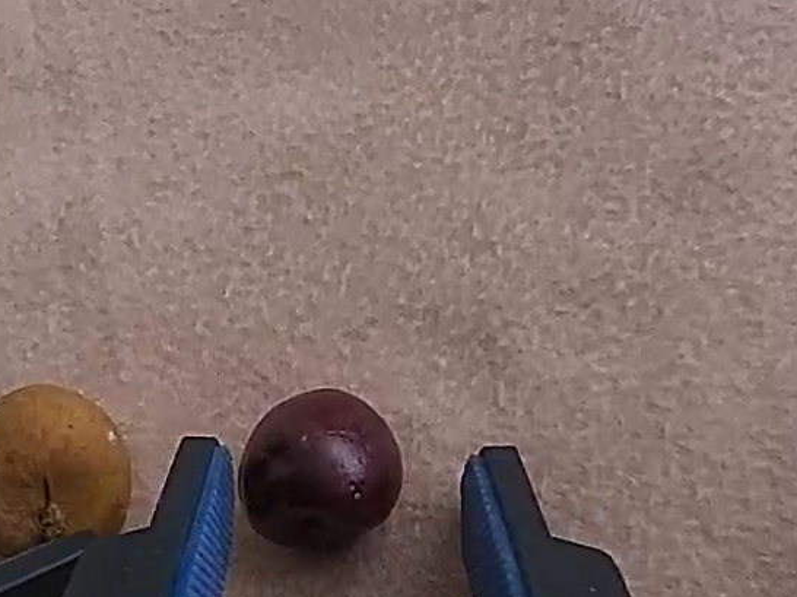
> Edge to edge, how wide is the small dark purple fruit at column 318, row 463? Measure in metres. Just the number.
0.02
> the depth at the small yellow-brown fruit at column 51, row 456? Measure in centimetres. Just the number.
13
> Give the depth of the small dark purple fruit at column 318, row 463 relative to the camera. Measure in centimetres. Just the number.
12
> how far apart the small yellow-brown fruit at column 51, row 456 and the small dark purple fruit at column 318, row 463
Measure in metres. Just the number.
0.04
